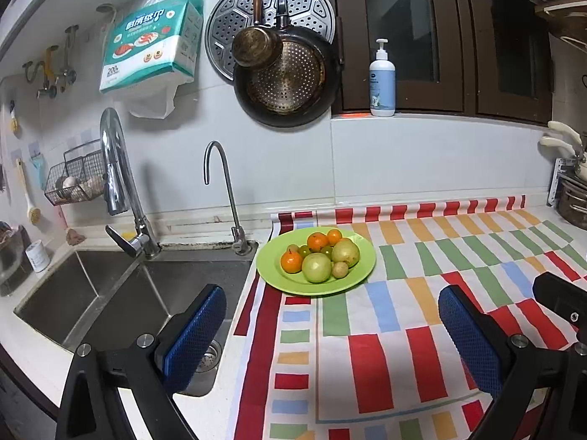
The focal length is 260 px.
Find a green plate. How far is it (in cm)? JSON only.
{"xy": [268, 265], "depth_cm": 44.3}
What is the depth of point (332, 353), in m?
0.292
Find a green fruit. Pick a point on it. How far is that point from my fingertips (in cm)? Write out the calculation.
Where the fingertips would meet: at (331, 280), depth: about 13.1 cm
Green fruit: at (317, 264), depth: about 40.1 cm
Forward = object depth - fingertip depth = 40.1 - 13.1 = 27.0 cm
Right of the fingertips: about -2.2 cm
Down from the fingertips: about 4.6 cm
Total distance = sqrt(forward^2 + right^2 + down^2) = sqrt(27.0^2 + (-2.2)^2 + 4.6^2) = 27.5 cm
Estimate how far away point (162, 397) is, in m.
0.042
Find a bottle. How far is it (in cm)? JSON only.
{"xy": [382, 71], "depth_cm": 49.7}
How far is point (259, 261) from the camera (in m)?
0.450
